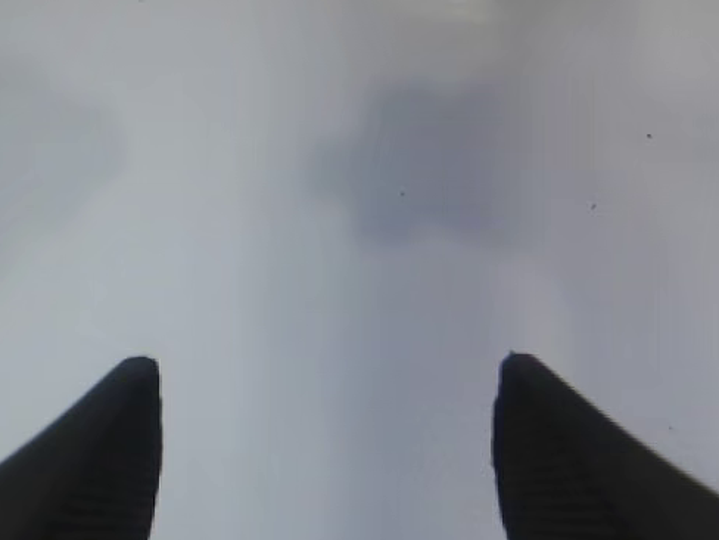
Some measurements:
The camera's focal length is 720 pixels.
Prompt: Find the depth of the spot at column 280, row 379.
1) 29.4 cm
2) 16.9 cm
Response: 1

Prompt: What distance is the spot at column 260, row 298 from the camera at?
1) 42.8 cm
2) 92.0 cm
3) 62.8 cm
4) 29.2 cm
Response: 4

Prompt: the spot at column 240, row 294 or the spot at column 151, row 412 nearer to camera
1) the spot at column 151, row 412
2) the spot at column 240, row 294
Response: 1

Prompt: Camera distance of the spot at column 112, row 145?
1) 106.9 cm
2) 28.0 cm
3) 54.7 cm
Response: 2

